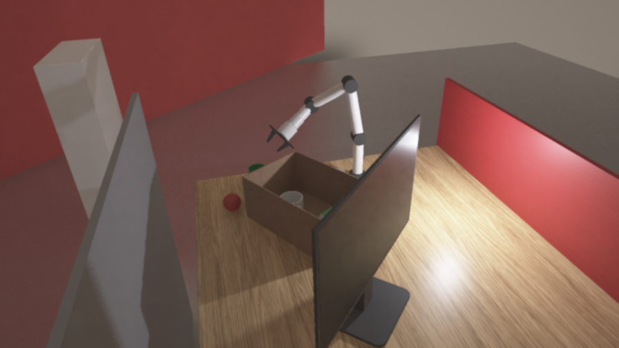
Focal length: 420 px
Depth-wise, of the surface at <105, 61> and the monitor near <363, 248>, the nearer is the monitor near <363, 248>.
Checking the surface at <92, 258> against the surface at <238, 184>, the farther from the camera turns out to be the surface at <238, 184>.
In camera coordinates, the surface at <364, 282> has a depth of 1.06 metres.
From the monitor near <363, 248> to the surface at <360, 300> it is 0.22 metres.
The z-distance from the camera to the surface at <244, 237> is 1.46 metres.
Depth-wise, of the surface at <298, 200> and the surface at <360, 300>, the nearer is the surface at <360, 300>.
